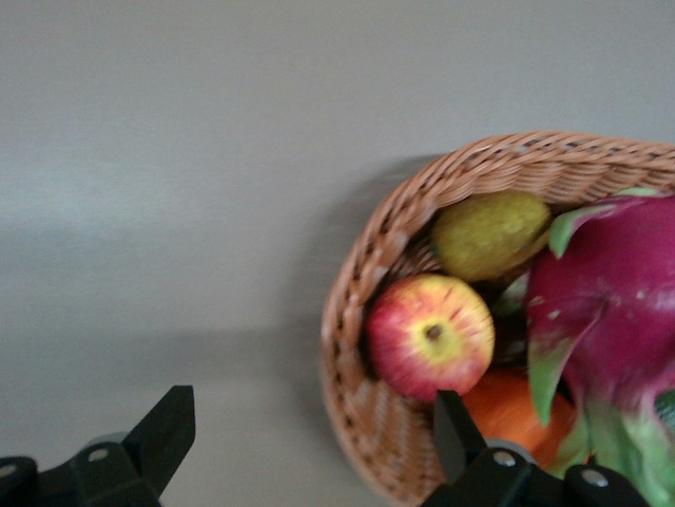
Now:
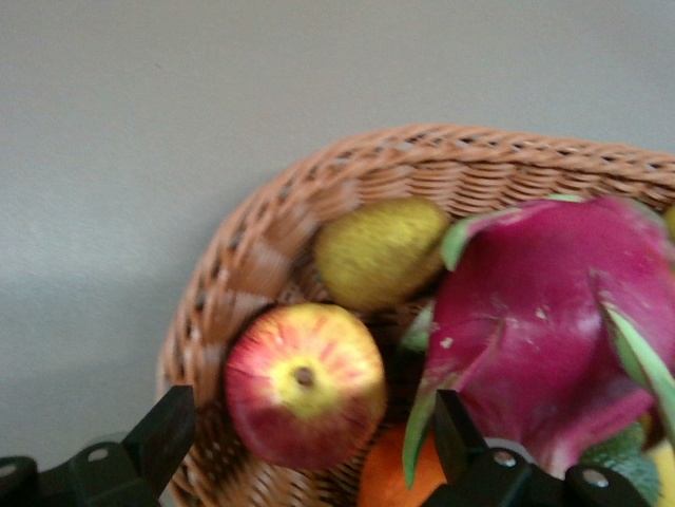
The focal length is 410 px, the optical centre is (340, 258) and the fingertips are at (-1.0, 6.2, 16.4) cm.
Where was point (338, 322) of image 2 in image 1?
[462, 292]
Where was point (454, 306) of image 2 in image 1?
[559, 285]
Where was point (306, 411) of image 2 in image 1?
[436, 359]
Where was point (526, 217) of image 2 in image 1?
[622, 213]
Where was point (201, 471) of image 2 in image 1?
[352, 399]
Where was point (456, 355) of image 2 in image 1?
[564, 325]
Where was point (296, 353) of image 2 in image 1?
[431, 315]
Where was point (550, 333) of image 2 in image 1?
[647, 309]
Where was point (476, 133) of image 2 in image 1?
[580, 139]
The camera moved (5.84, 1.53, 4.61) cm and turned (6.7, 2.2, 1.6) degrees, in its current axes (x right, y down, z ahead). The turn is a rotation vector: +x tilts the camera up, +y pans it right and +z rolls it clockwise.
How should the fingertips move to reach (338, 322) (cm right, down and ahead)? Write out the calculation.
Same point in image 1: (462, 292)
Lens distortion: small
Without the rotation = (462, 292) rotated by (-6.7, -2.2, -1.6) degrees = (448, 337)
Disparity in x = 448 - 338 = 110 px
Pixels from centre = 448 - 340 = 108 px
Depth = (focal length × move right - pixels from centre × move ahead) / disparity = (410 × 5.84 - 108 × 4.61) / 110 = (2394.4 - 497.88) / 110 = 1896.52 / 110 = 17.2 cm
Right of the camera = (x - centre x) × depth / focal length = (338 - 340) × 17.2 / 410 = -0.1 cm
Down from the camera = (y - centre y) × depth / focal length = (322 - 258) × 17.2 / 410 = 2.7 cm
From the fingertips = (right, down, depth) - fingertips = (-0.1, 2.7, 17.2) - (-1.0, 6.2, 16.4) = (0.9, -3.5, 0.8) cm
Between the fingers? no
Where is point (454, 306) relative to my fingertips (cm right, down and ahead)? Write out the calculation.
Same point in image 1: (559, 285)
Lens distortion: small
Without the rotation = (559, 285) rotated by (-6.7, -2.2, -1.6) degrees = (543, 327)
Disparity in x = 543 - 454 = 89 px
Pixels from centre = 543 - 340 = 203 px
Depth = (focal length × move right - pixels from centre × move ahead) / disparity = (410 × 5.84 - 203 × 4.61) / 89 = (2394.4 - 935.83) / 89 = 1458.57 / 89 = 16.4 cm
Right of the camera = (x - centre x) × depth / focal length = (454 - 340) × 16.4 / 410 = 4.6 cm
Down from the camera = (y - centre y) × depth / focal length = (306 - 258) × 16.4 / 410 = 1.9 cm
From the fingertips = (right, down, depth) - fingertips = (4.6, 1.9, 16.4) - (-1.0, 6.2, 16.4) = (5.6, -4.3, 0.0) cm
Between the fingers? no
